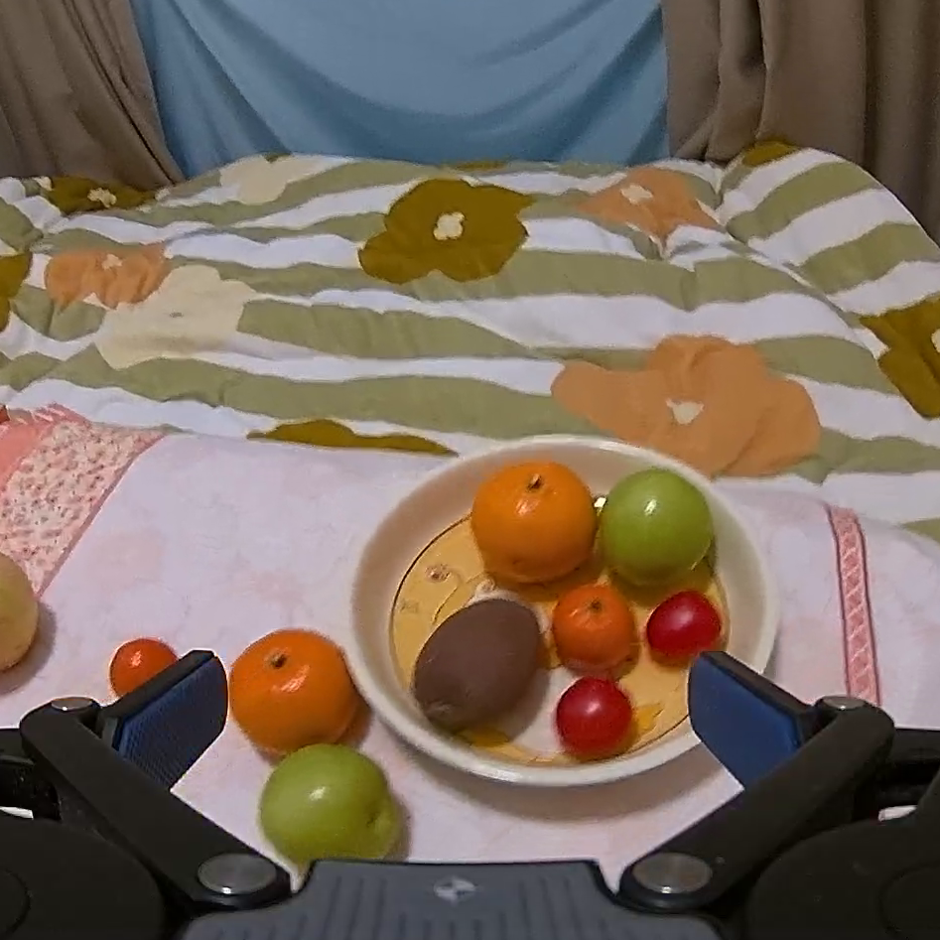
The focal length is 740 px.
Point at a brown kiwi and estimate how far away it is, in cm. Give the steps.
Location: (477, 661)
Endpoints: (419, 707), (540, 626)
Size in the image = sqrt((540 - 419)^2 + (707 - 626)^2) = 146 px
True size: about 6.1 cm
Distance from the camera = focal length * true size / size in the image = 740 * 6.1 / 146 = 30.9 cm
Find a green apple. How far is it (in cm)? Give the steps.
Location: (655, 527)
Endpoints: (649, 468), (661, 586)
Size in the image = sqrt((661 - 649)^2 + (586 - 468)^2) = 119 px
True size: about 5.6 cm
Distance from the camera = focal length * true size / size in the image = 740 * 5.6 / 119 = 34.8 cm
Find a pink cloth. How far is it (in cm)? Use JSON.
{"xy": [263, 557], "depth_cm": 40.9}
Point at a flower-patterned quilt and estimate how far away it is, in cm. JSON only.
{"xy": [441, 310], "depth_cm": 91.1}
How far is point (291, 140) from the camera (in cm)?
153.6
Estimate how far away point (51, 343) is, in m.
1.02
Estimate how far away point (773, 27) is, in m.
0.91
